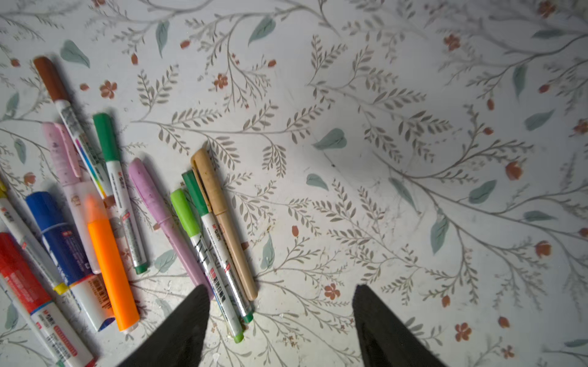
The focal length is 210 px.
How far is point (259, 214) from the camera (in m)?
0.196
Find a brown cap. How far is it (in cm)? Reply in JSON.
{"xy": [47, 72], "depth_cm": 18.6}
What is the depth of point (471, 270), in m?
0.194
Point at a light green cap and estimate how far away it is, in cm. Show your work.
Location: (180, 204)
Edges: (174, 191), (194, 235)
Apparent size = sqrt((194 - 174)^2 + (235 - 191)^2) = 48 px
Real size: about 4.2 cm
Distance = focal length * real size / apparent size = 210 * 4.2 / 48 = 18.4 cm
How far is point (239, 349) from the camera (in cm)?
19.6
